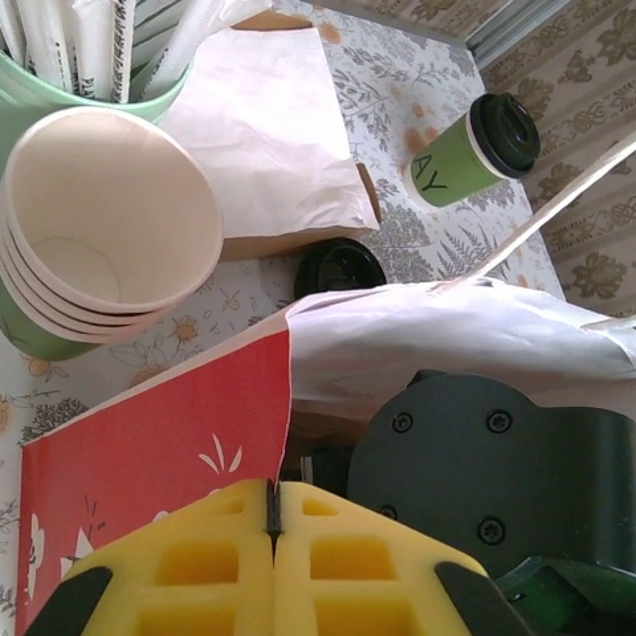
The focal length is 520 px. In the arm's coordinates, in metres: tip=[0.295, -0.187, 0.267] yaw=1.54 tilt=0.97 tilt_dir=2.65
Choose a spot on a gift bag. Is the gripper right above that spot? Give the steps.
Gift bag: at (166, 437)
Spot straight below the gripper: (108, 516)
Gap right in the picture ~ -0.001 m
Gap up in the picture ~ 0.020 m
Picture right, in the arm's axes = (cos(yaw), sin(yaw)) = (cos(1.54), sin(1.54)) = (0.031, 1.000)
Picture up, in the arm's axes = (-sin(yaw), cos(yaw)) = (-1.000, 0.031)
Move = gap right * picture right + gap up * picture up = -0.001 * (0.031, 1.000) + 0.020 * (-1.000, 0.031) = (-0.020, 0.000) m
New position = tip + move = (0.295, -0.187) + (-0.020, 0.000) = (0.275, -0.187) m
Distance to move = sqrt((-0.020)**2 + 0.000**2) = 0.02000 m
Lined up (within 0.02 m)? 0.02000 >= 0.02, so no
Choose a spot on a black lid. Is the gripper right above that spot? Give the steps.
Black lid: at (341, 269)
Spot straight below the gripper: (108, 516)
Gap right in the picture ~ 0.217 m
Gap up in the picture ~ 0.202 m
Picture right, in the arm's axes = (cos(yaw), sin(yaw)) = (cos(1.54), sin(1.54)) = (0.031, 1.000)
Picture up, in the arm's axes = (-sin(yaw), cos(yaw)) = (-1.000, 0.031)
Move = gap right * picture right + gap up * picture up = 0.217 * (0.031, 1.000) + 0.202 * (-1.000, 0.031) = (-0.195, 0.223) m
New position = tip + move = (0.295, -0.187) + (-0.195, 0.223) = (0.100, 0.036) m
Distance to move = sqrt((-0.195)**2 + 0.223**2) = 0.296 m
Lined up (within 0.02 m)? 0.296 >= 0.02, so no
